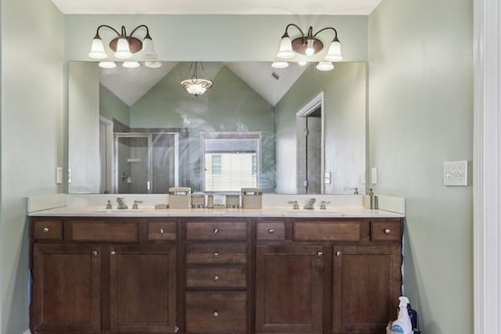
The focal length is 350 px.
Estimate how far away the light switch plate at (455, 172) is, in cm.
165.9
